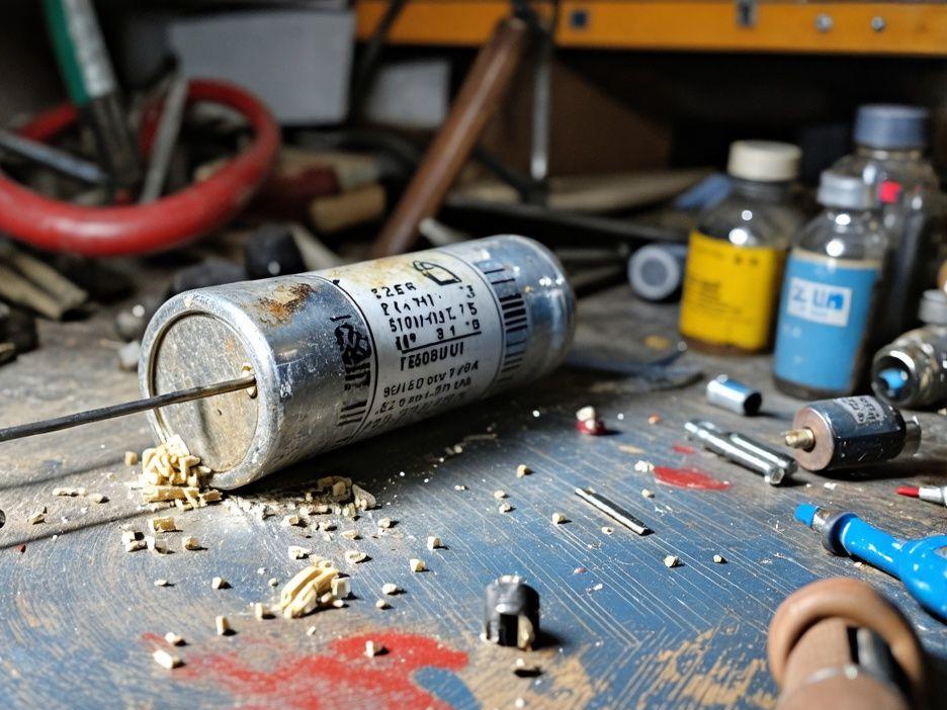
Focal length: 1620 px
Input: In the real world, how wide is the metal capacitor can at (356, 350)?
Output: approximately 51 mm
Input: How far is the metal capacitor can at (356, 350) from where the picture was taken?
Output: approximately 482 mm
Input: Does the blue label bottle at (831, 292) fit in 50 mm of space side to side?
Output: yes
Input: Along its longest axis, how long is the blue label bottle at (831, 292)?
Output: approximately 78 mm
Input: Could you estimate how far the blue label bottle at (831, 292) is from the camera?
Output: approximately 557 mm
